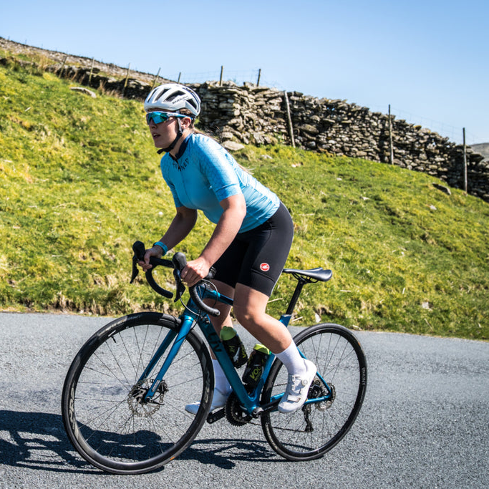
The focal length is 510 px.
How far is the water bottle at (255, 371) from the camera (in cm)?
326.0
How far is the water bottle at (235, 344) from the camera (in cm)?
316.0
